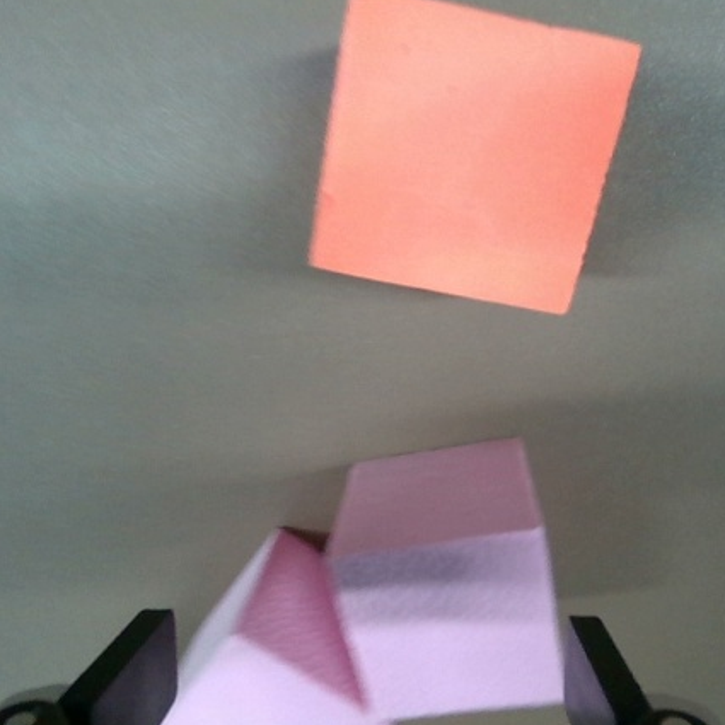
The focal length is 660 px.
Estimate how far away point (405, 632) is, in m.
0.18
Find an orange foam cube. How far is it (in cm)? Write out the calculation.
Pixel: (471, 150)
Endpoints: (329, 124), (604, 181)
Apparent size = √((604 − 329)² + (181 − 124)²) = 281 px
Real size ≈ 6.2 cm
Distance from the camera = focal length × real size / apparent size = 660 × 6.2 / 281 = 14.6 cm
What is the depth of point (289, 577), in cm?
23.0
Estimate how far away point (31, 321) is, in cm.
22.6
